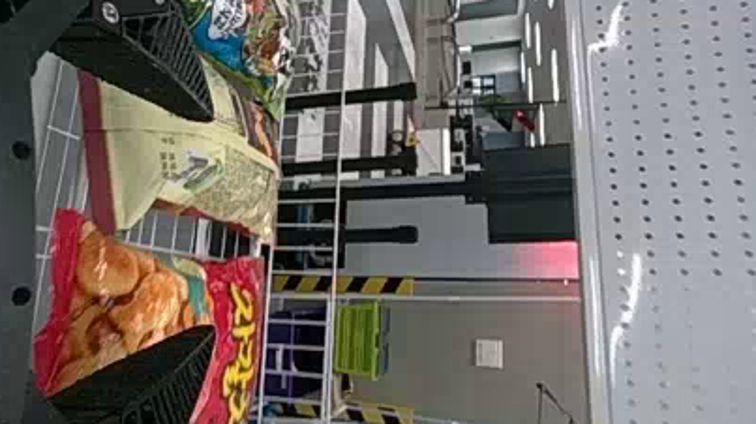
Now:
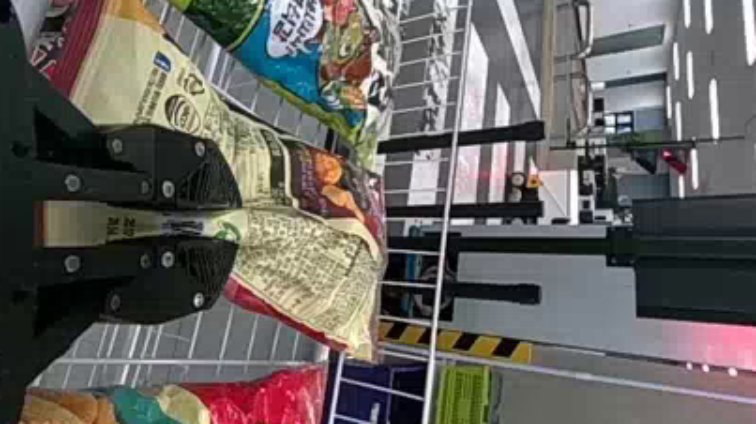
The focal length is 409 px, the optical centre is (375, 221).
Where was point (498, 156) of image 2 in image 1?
[378, 115]
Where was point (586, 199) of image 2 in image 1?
[457, 155]
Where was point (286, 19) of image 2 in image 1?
[222, 14]
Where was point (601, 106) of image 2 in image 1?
[468, 68]
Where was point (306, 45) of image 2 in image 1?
[235, 32]
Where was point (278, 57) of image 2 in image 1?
[215, 39]
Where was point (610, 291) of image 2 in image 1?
[469, 225]
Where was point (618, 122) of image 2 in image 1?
[483, 85]
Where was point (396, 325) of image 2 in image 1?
[292, 277]
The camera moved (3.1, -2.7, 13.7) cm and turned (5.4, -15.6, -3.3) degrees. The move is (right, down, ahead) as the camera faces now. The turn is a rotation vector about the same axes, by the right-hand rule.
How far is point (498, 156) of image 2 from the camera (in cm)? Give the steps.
In image 1: (378, 115)
Lens distortion: small
Without the rotation = (378, 115) rotated by (-5.4, 15.6, 3.3) degrees = (496, 156)
Disparity in x = 496 - 498 = -2 px, too small to triangulate
Depth ≈ 437.0 cm
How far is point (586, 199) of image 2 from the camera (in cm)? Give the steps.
In image 1: (457, 155)
Lens distortion: small
Without the rotation = (457, 155) rotated by (-5.4, 15.6, 3.3) degrees = (584, 198)
Disparity in x = 584 - 586 = -2 px, too small to triangulate
Depth ≈ 838.5 cm
